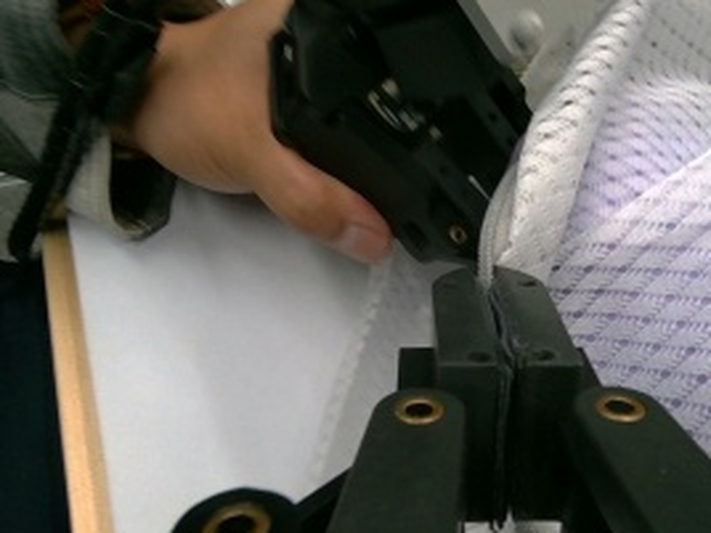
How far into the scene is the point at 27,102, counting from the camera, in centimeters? That's 23 centimeters.
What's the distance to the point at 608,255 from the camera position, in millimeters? I'd estimate 131 millimeters.
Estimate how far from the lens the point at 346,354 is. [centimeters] It's roughly 22 centimeters from the lens.
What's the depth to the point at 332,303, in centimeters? It's roughly 23 centimeters from the lens.
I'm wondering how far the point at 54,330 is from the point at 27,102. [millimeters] Just about 86 millimeters.
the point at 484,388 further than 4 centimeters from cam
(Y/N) Y.
